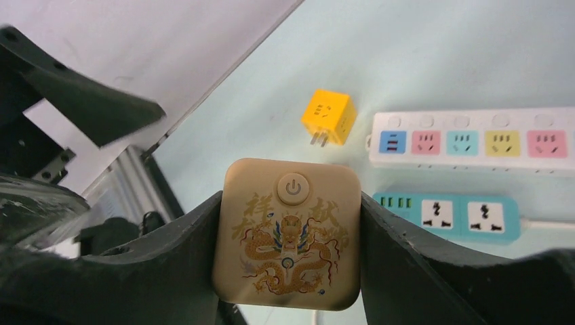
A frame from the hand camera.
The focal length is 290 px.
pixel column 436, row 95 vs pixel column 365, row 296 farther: Pixel column 436, row 95.
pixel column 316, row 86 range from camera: 53 cm.
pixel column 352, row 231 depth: 11 cm.
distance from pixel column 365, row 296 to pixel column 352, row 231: 3 cm.
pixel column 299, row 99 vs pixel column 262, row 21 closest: Pixel column 299, row 99.
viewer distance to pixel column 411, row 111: 44 cm.
